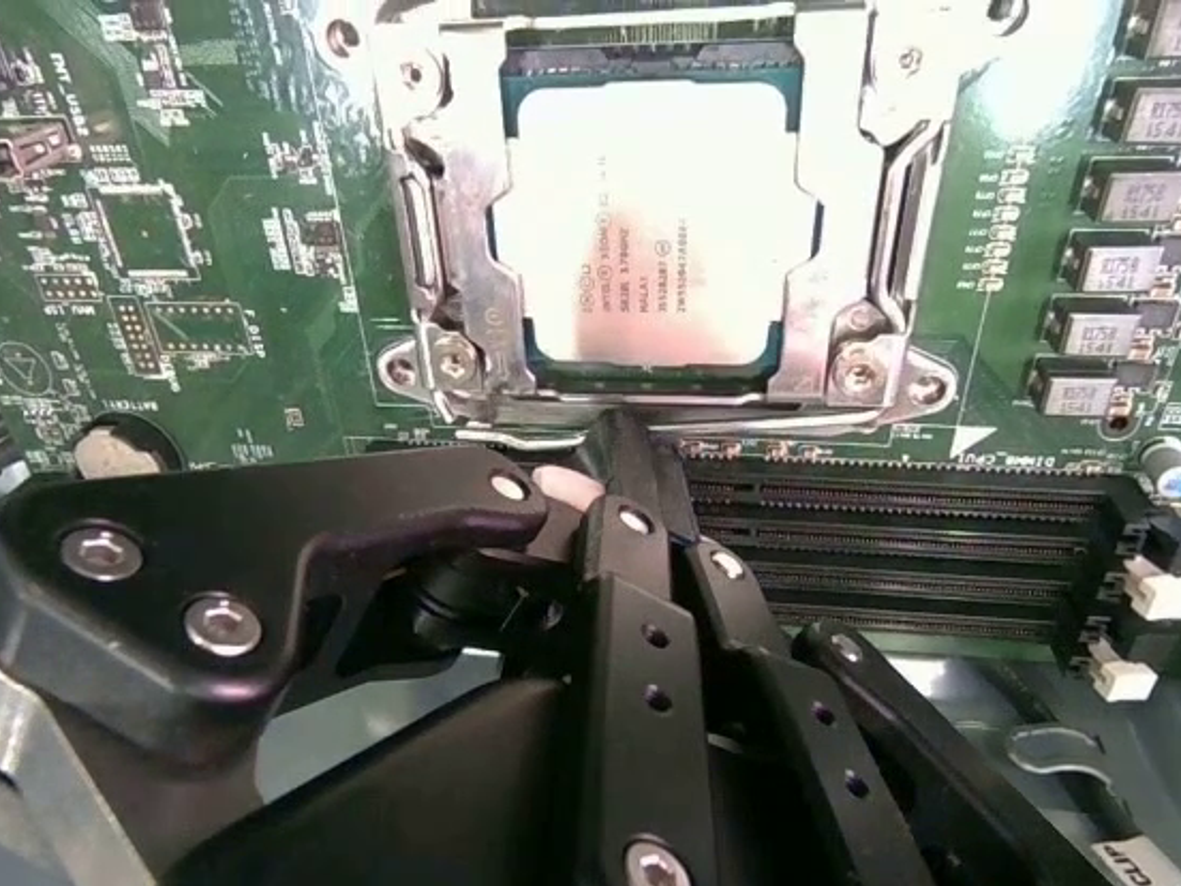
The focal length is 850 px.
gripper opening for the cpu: 1.9 inches.
